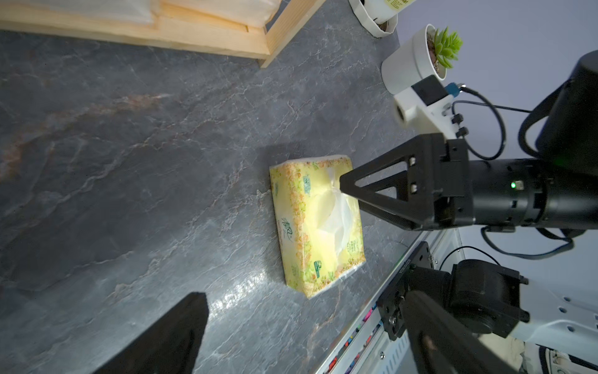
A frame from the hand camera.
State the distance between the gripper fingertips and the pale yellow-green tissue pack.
Looks like 11.7 cm.
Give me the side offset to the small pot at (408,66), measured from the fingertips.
Roughly 18.6 cm to the right.
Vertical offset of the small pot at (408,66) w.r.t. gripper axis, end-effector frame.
Move 9.4 cm up.
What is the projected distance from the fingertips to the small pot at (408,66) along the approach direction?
The small pot at (408,66): 35.1 cm.
